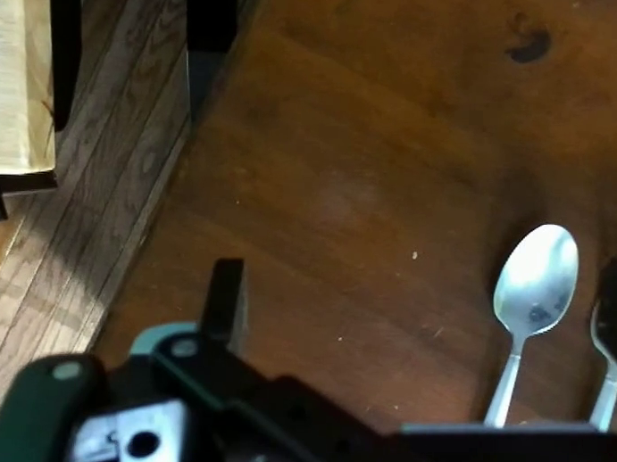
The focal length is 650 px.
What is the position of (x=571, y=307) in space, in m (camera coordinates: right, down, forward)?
(0.122, 0.035, 0.307)

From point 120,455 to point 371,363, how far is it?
21.6cm

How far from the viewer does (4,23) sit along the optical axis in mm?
287

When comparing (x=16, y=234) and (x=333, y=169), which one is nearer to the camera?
(x=333, y=169)

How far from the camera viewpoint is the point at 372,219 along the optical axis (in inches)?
12.01

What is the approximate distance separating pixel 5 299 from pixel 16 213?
16.0 cm

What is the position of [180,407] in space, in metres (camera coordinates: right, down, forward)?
(-0.021, 0.029, 0.108)

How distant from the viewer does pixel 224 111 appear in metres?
0.30

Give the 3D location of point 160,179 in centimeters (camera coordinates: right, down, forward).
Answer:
(-25.4, -8.8, 111.6)

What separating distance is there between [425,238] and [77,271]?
3.197 ft

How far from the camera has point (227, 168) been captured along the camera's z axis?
30.4 centimetres

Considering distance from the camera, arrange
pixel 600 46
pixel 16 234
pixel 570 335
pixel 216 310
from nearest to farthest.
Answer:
pixel 216 310 → pixel 600 46 → pixel 570 335 → pixel 16 234

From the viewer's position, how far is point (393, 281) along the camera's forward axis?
1.015 feet

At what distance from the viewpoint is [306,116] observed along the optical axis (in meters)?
0.30

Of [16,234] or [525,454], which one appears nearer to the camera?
[525,454]

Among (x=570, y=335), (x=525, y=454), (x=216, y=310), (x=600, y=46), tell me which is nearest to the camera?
(x=525, y=454)

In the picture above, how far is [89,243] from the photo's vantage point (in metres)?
1.15

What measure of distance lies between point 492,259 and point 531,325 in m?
0.04

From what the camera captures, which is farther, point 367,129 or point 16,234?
point 16,234

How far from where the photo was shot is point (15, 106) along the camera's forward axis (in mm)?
292

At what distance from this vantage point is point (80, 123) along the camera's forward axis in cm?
109.6

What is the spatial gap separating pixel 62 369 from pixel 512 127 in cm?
24.0

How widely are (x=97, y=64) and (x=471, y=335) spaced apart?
0.93m
